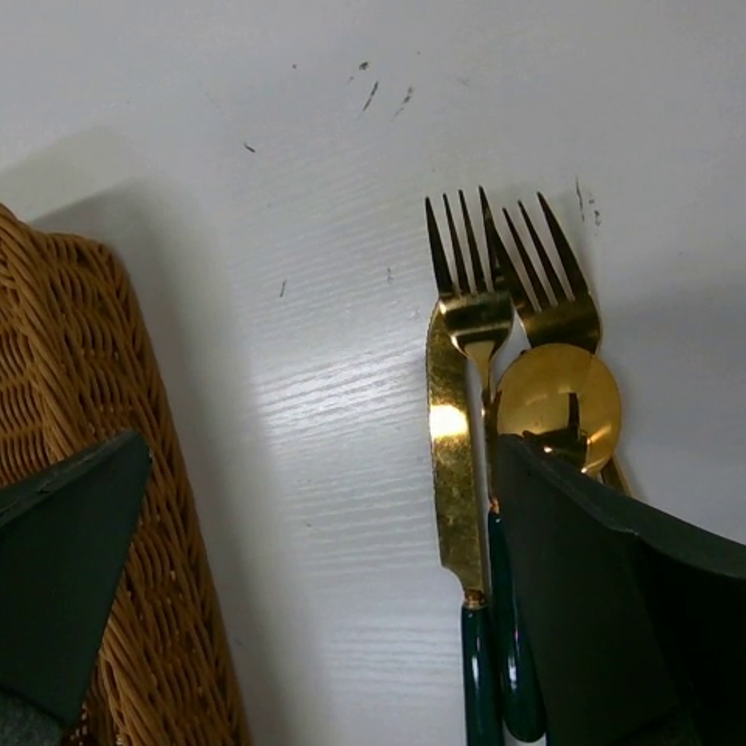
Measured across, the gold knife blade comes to 1.4 centimeters.
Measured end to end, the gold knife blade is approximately 10.5 centimeters.
